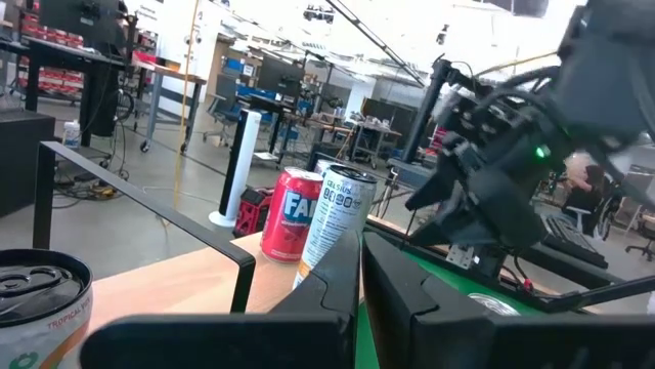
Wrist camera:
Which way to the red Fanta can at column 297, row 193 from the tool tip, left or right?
left
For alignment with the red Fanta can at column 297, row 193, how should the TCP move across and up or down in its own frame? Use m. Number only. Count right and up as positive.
[-0.053, -0.095]
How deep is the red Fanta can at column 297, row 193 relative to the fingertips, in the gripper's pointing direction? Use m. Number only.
0.298
